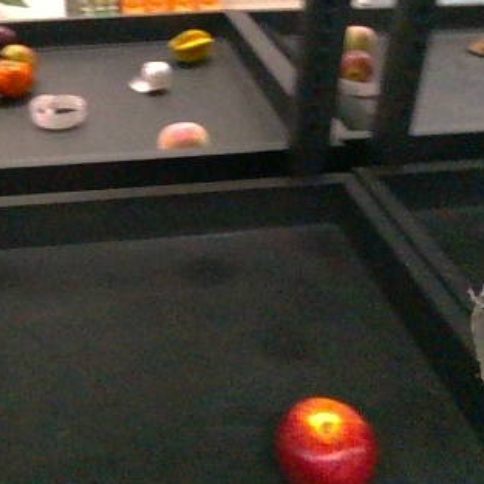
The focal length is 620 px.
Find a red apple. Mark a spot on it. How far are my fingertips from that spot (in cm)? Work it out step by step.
Where the fingertips would meet: pixel (205, 300), depth ~ 10.0 cm
Red apple: pixel (327, 450), depth ~ 49.5 cm
Ahead = object depth - fingertip depth = 49.5 - 10.0 = 39.5 cm
Right of the fingertips ~ 13.0 cm
Down from the fingertips ~ 21.1 cm
Total distance = sqrt(ahead**2 + right**2 + down**2) = sqrt(39.5**2 + 13.0**2 + 21.1**2) = 46.6 cm
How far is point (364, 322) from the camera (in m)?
0.692
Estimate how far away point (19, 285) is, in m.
0.743
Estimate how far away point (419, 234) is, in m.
0.737
